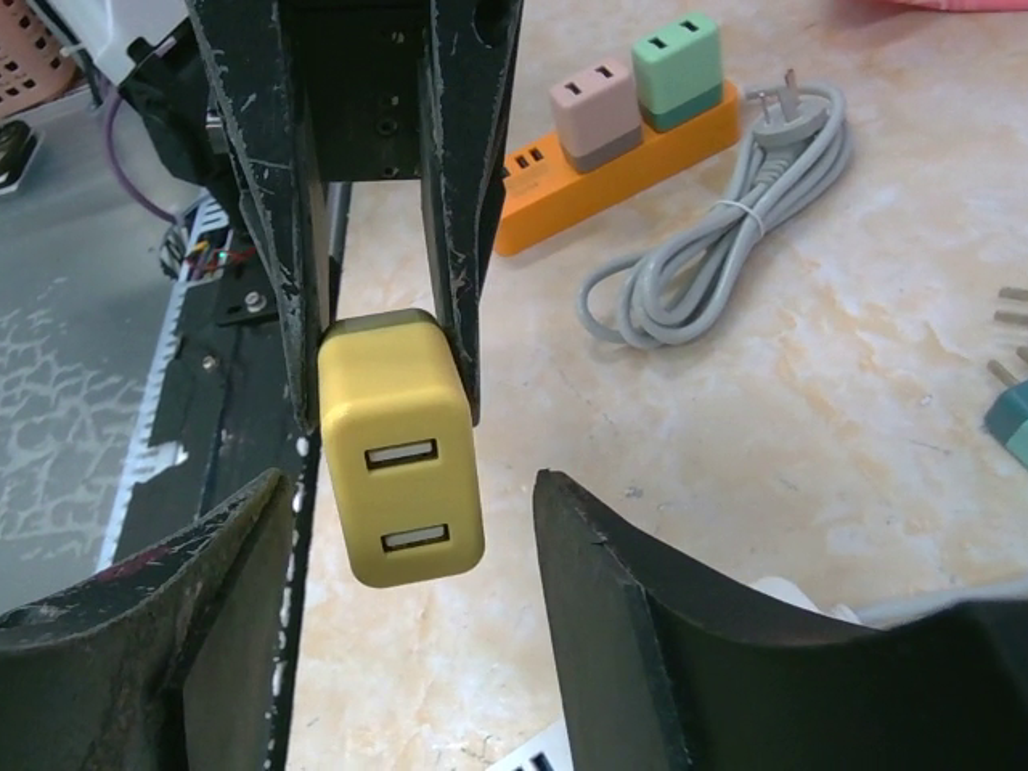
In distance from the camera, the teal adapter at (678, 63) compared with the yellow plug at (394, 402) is farther.
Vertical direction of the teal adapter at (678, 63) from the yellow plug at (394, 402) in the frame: up
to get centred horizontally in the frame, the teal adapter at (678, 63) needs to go left.
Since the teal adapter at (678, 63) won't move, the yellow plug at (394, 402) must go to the right in the image to meet it.
